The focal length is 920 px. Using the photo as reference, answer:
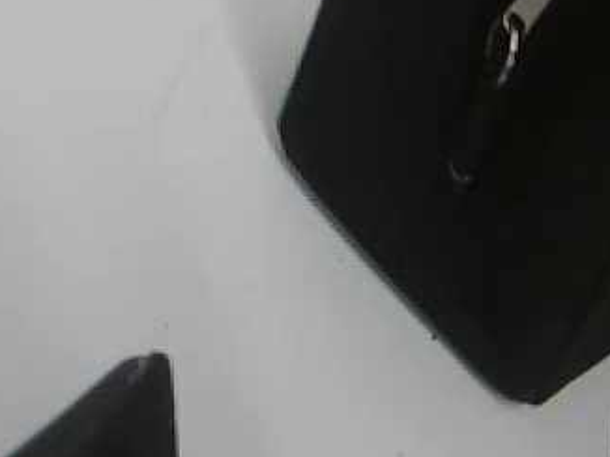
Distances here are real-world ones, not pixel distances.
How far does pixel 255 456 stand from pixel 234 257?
7.0 cm

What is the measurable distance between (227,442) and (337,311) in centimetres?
5.8

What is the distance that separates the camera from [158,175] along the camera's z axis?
34.4cm

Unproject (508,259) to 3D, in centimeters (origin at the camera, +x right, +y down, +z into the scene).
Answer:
(5.8, 0.9, 26.0)

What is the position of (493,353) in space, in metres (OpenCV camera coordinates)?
(0.062, 0.041, 0.300)

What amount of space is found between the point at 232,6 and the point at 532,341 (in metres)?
0.194

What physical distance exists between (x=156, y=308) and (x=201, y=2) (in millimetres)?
139

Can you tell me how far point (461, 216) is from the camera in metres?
0.266

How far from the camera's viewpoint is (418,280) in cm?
30.9

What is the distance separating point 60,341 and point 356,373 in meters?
0.097

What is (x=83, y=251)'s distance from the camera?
1.073ft

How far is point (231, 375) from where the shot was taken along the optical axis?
1.011 feet

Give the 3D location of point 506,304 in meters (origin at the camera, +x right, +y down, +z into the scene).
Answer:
(0.061, 0.023, 0.276)

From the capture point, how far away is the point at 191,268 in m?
0.326

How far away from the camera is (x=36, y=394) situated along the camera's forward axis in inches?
11.90

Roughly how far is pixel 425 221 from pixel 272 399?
0.257 feet

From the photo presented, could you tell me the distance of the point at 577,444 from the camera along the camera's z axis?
0.303 m

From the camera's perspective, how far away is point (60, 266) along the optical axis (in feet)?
1.063
